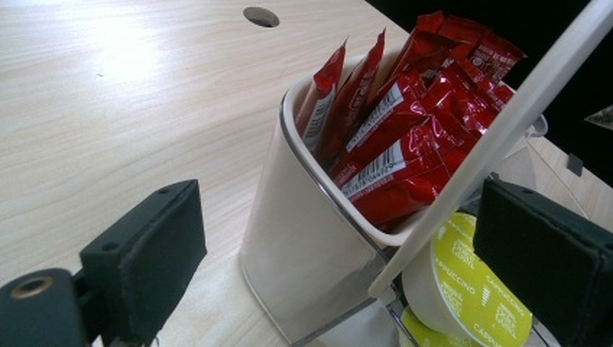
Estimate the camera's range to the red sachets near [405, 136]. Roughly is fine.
approximately 4 in
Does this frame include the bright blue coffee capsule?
no
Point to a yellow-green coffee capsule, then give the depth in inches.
[473, 285], 5 in
